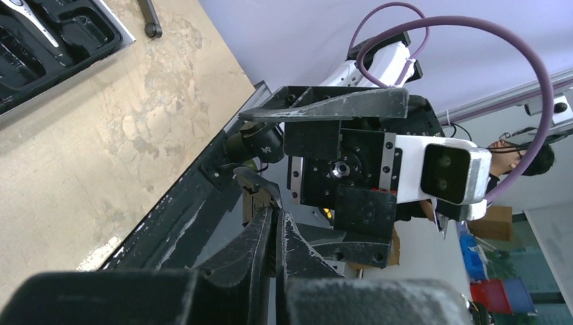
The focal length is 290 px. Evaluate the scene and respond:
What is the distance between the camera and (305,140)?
0.814ft

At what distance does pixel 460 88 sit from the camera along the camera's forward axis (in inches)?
27.40

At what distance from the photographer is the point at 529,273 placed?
231.7cm

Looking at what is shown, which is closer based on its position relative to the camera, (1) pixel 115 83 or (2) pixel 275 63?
(1) pixel 115 83

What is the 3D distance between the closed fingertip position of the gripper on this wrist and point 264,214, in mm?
22

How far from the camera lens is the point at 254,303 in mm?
62

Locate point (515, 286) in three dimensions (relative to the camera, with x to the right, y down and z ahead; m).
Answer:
(1.729, 0.934, 2.207)

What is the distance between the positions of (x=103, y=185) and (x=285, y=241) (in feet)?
1.357

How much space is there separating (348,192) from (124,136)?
1.264 feet

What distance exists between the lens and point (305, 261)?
0.080 metres

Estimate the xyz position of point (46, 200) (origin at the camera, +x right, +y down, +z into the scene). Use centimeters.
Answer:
(-30.1, 4.3, 35.3)

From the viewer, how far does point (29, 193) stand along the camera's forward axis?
1.118 feet

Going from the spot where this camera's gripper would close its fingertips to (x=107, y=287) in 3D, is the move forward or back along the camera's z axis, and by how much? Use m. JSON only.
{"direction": "back", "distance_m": 0.117}

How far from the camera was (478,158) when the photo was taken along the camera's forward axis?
0.671 ft

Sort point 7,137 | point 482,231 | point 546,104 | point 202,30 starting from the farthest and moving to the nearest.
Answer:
point 482,231, point 202,30, point 7,137, point 546,104

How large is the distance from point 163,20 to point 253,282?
26.49 inches

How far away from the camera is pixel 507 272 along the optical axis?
2.410 m

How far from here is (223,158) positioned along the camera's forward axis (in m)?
0.616

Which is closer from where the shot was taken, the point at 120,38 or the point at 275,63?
the point at 120,38

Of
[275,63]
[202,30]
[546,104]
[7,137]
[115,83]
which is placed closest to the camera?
[546,104]

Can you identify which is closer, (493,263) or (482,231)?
(493,263)

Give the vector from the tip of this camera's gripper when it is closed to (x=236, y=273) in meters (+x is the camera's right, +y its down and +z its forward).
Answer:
(-0.005, 0.002, -0.079)

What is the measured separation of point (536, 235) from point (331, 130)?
3089 millimetres

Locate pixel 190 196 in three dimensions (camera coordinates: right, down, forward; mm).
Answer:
(-183, 56, 528)

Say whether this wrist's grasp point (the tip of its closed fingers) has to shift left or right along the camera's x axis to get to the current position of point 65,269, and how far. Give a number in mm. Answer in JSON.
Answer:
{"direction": "left", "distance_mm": 266}

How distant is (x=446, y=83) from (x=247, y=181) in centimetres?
70.8
